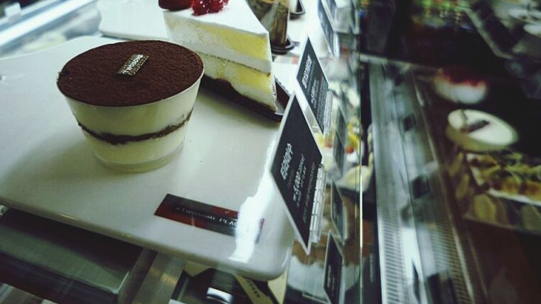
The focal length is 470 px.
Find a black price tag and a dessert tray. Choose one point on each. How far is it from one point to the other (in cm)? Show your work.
Black price tag: pixel (296, 170), depth ≈ 23.4 cm
Dessert tray: pixel (74, 187), depth ≈ 26.2 cm
Gap in the image plane ≈ 12.1 cm
Depth gap = 26.2 − 23.4 = 2.8 cm
Distance = √(gap in the image plane² + depth gap²) = √(12.1² + 2.8²) = 12.4 cm
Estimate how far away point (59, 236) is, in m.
0.243
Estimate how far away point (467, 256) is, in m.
0.346
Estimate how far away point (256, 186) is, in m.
0.268
